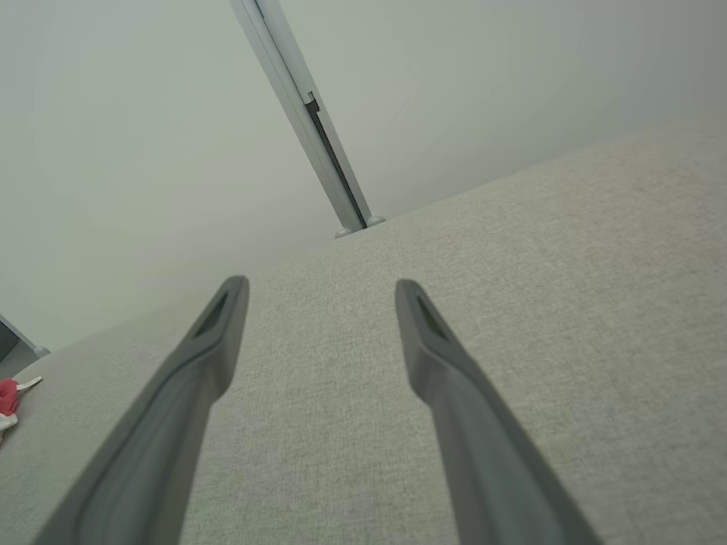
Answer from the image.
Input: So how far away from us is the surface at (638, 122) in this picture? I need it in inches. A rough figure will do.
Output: 24
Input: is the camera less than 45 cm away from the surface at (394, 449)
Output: Yes.
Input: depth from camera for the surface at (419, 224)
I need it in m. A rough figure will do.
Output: 0.40
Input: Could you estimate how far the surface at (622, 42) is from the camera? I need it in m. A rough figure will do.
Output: 0.56
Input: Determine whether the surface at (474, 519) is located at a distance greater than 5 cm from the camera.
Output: Yes.
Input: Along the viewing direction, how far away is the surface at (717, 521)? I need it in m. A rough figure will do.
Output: 0.14
